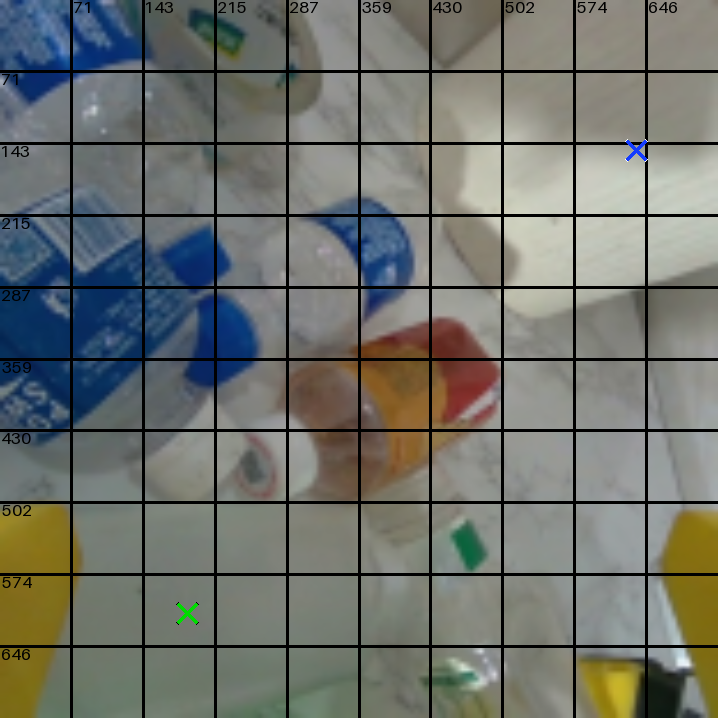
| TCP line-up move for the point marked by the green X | 1.7 inches to the left; 2.0 inches down |
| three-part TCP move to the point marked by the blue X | 6.0 inches to the right; 0.4 inches up; 11.3 inches forward |
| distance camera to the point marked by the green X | 5.5 inches |
